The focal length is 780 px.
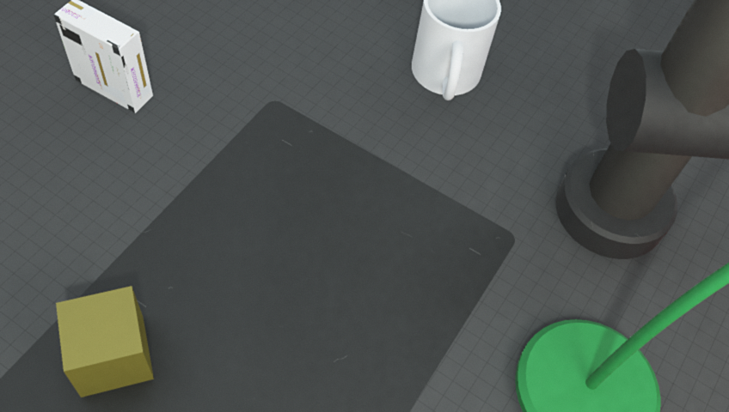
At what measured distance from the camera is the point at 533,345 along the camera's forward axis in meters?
0.61

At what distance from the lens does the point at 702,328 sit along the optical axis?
0.65m

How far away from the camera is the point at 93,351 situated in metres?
0.54

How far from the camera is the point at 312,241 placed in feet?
2.19

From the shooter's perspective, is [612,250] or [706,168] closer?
[612,250]

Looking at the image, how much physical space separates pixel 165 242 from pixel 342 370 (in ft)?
0.61

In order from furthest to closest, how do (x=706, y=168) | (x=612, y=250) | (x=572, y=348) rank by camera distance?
(x=706, y=168), (x=612, y=250), (x=572, y=348)

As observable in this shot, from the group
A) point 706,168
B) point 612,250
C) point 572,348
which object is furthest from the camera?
point 706,168

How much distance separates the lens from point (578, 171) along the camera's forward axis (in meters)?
0.69

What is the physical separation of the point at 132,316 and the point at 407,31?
42.2 centimetres

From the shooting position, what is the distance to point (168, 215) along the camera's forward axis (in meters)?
0.67

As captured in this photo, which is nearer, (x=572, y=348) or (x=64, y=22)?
(x=572, y=348)

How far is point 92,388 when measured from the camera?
1.873 feet

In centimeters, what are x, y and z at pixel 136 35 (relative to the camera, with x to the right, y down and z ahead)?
(-19.5, -14.6, 66.7)

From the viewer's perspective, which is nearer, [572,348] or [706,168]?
[572,348]

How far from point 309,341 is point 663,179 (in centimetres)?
30.7

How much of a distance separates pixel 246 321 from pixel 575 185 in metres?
0.30

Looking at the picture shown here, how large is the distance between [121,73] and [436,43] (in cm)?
28.4

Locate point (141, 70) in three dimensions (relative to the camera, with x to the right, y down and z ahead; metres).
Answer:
(-0.200, -0.122, 0.700)

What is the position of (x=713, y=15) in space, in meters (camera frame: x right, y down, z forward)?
(0.218, -0.119, 0.487)

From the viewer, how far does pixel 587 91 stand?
0.79 m

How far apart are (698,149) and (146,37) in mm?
522

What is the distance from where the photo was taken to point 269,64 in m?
0.77
